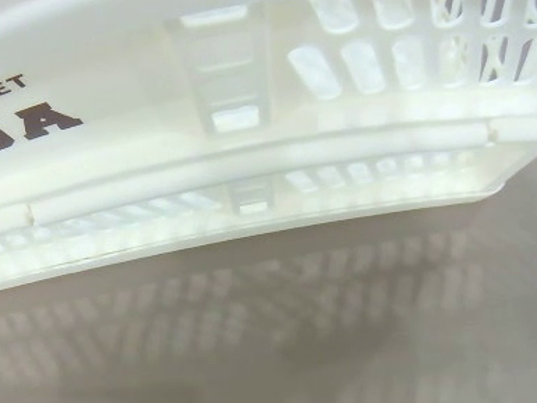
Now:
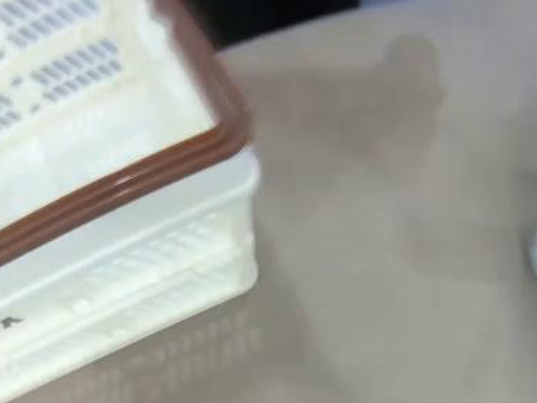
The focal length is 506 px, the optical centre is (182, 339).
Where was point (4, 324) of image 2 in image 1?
[32, 123]
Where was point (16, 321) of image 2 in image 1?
[61, 122]
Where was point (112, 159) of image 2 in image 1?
out of view
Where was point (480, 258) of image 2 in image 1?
out of view
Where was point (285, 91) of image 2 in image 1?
out of view
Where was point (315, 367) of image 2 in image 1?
out of view
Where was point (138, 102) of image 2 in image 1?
out of view
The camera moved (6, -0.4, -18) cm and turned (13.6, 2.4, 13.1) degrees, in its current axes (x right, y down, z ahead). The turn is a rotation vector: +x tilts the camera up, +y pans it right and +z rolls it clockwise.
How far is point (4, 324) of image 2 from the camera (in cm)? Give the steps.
Match in image 1: (32, 123)
Lens distortion: too large to triangulate
Depth: about 27.7 cm
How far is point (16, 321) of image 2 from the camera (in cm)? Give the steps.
Match in image 1: (61, 122)
Lens distortion: too large to triangulate
Depth: about 28.1 cm
